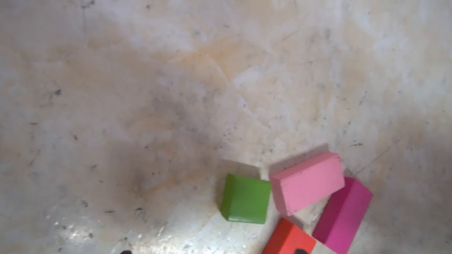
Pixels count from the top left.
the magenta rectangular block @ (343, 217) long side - 0.060 metres
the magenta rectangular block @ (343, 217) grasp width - 0.033 metres
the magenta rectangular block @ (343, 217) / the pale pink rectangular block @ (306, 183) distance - 0.051 metres
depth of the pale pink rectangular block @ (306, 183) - 0.147 metres
